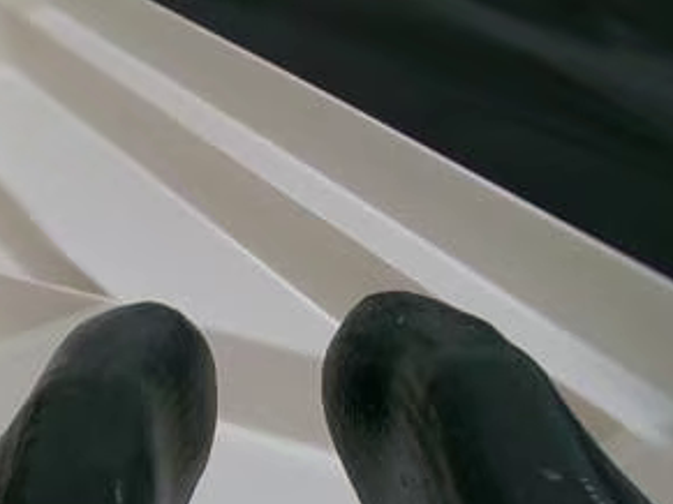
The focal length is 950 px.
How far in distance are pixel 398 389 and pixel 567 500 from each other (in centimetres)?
1.7

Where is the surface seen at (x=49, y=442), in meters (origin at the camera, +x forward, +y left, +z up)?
(0.065, 0.021, -0.014)

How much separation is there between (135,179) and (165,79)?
5.6 cm

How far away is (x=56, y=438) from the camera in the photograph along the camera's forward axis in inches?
2.60

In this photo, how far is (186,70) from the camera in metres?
0.358

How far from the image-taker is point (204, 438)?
0.301 feet

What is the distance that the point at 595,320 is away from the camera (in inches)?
9.82

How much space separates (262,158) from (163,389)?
0.243 m

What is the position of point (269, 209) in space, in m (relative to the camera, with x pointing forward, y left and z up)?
(0.293, 0.021, 0.013)

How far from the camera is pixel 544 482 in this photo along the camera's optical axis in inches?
2.66

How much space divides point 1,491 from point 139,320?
0.030 meters

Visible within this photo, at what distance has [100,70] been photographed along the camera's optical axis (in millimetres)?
358

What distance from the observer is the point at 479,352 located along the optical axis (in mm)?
80

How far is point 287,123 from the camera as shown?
12.82 inches

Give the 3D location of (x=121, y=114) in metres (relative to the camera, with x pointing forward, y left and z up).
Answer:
(0.344, 0.080, 0.051)

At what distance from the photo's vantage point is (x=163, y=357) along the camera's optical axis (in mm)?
84
